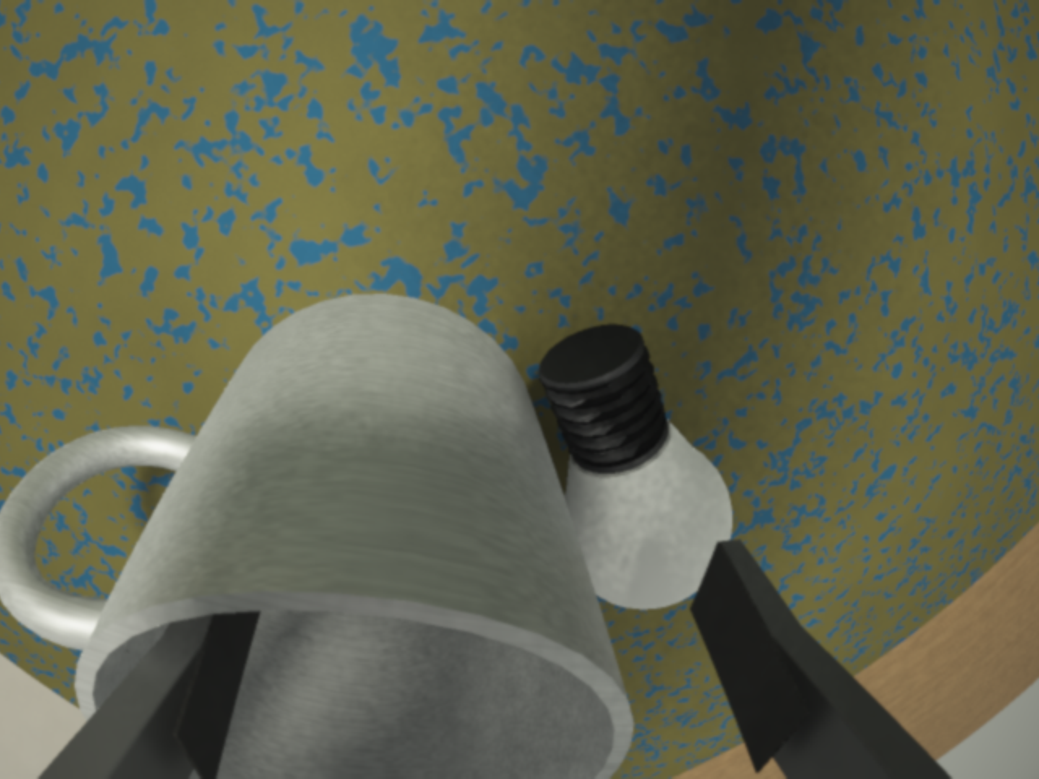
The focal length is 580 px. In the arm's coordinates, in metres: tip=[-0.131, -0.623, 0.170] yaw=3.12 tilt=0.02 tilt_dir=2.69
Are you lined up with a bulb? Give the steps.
Bulb: at (632, 471)
Spot straight below the gripper: (458, 377)
Offset right in the picture ≈ 0.038 m
Offset up in the picture ≈ -0.006 m
Picture right, in the arm's axes = (cos(yaw), sin(yaw)) = (cos(3.12), sin(3.12)) = (-1.000, 0.022)
Picture up, in the arm's axes = (-sin(yaw), cos(yaw)) = (-0.022, -1.000)
Move = offset right × picture right + offset up × picture up = 0.038 × (-1.000, 0.022) + (-0.006) × (-0.022, -1.000) = (-0.038, 0.007) m
New position = tip + move = (-0.131, -0.623) + (-0.038, 0.007) = (-0.169, -0.616) m
Length of the move = √((-0.038)² + 0.007²) = 0.039 m
Lined up (within 0.02 m)? 0.039 ≥ 0.02, so no
